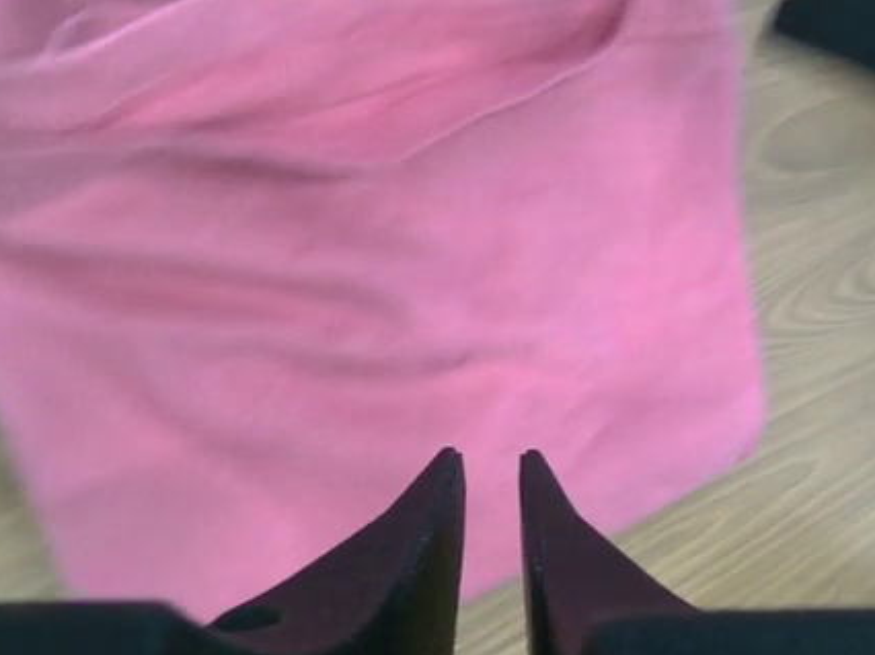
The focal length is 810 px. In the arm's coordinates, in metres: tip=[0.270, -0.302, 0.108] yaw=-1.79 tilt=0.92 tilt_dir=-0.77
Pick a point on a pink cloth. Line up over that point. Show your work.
Pink cloth: at (317, 175)
Going straight down, the gripper lands at: (304, 385)
Gap right in the picture ≈ 0.006 m
Gap up in the picture ≈ 0.060 m
Picture right, in the arm's axes = (cos(yaw), sin(yaw)) = (cos(-1.79), sin(-1.79)) = (-0.217, -0.976)
Picture up, in the arm's axes = (-sin(yaw), cos(yaw)) = (0.976, -0.217)
Move = gap right × picture right + gap up × picture up = 0.006 × (-0.217, -0.976) + 0.060 × (0.976, -0.217) = (0.057, -0.019) m
New position = tip + move = (0.270, -0.302) + (0.057, -0.019) = (0.327, -0.321) m
Distance to move = √(0.057² + (-0.019)²) = 0.060 m
Lined up before moving (within 0.02 m)? 0.060 ≥ 0.02, so no
